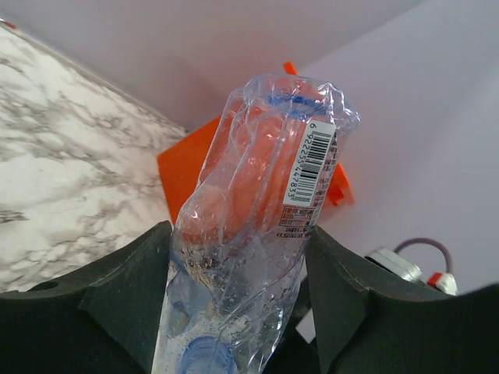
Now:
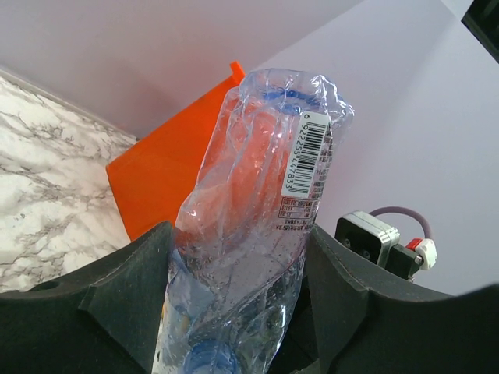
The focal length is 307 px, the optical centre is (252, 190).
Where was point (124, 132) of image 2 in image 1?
[174, 124]
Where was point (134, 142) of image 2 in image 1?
[183, 134]
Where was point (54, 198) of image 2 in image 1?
[111, 184]
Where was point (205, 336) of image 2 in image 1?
moved
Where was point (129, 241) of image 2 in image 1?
hidden
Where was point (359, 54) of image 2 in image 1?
[419, 56]
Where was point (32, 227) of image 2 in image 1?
[91, 209]
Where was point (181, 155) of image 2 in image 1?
hidden
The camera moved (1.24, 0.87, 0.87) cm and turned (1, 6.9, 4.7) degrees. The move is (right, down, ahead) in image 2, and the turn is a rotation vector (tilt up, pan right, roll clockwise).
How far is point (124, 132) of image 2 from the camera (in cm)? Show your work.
Match in image 1: (174, 124)
Lens distortion: small
Corrected for the turn = (174, 124) rotated by (-1, -6.9, -4.7) degrees = (128, 135)
Parallax in x = 128 - 124 = 4 px, too small to triangulate
Estimated depth ≈ 88.9 cm
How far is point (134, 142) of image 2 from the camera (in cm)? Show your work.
Match in image 1: (183, 134)
Lens distortion: small
Corrected for the turn = (183, 134) rotated by (-1, -6.9, -4.7) degrees = (139, 145)
Parallax in x = 139 - 134 = 5 px, too small to triangulate
Estimated depth ≈ 91.5 cm
